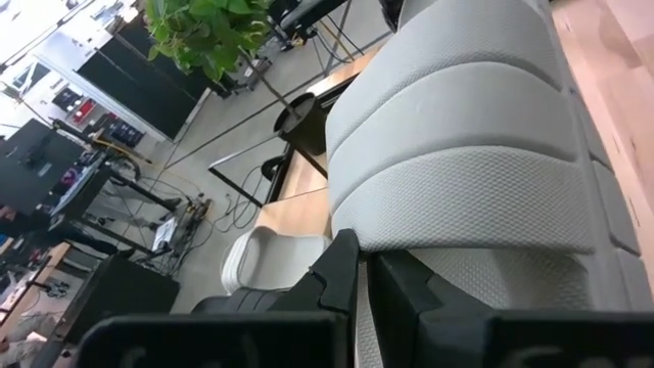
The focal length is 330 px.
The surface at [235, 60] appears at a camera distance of 546 mm.
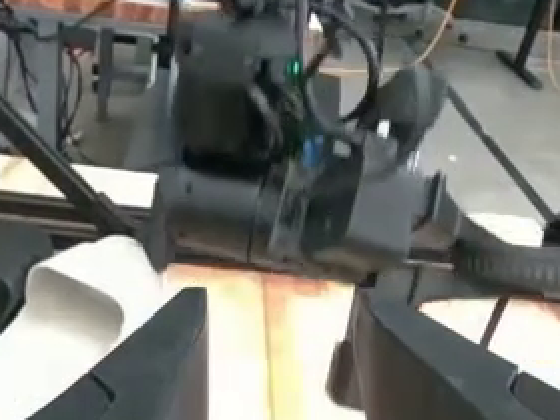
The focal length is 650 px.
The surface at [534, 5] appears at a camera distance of 4657 mm.
